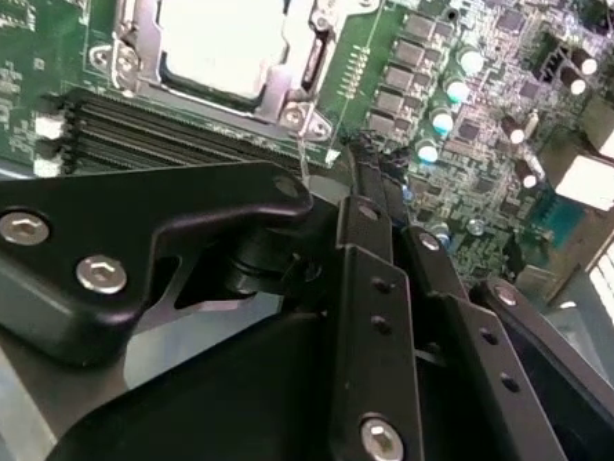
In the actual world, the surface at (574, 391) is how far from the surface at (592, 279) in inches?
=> 5.1
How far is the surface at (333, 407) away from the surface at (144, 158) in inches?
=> 7.9
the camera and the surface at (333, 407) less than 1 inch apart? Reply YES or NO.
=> NO
